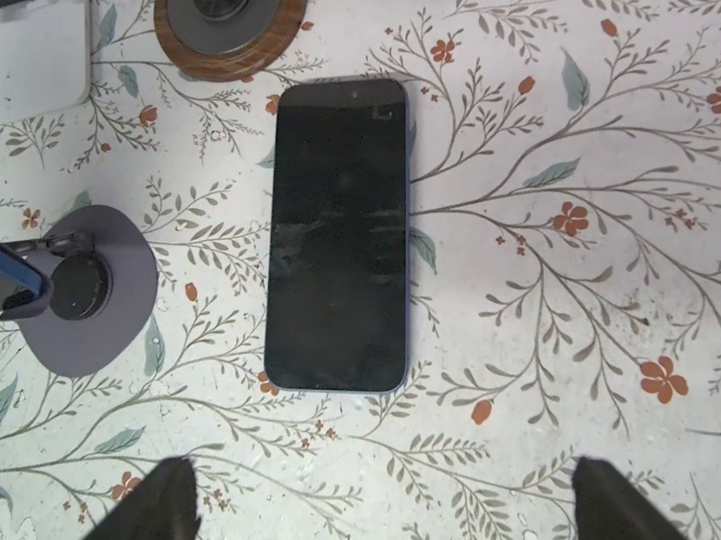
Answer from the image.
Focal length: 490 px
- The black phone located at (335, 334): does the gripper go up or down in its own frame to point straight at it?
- Down.
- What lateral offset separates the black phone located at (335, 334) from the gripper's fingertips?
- Left by 2.2 cm.
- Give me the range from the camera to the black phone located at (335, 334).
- 23.4 cm.
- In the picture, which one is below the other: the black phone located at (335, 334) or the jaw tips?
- The jaw tips.
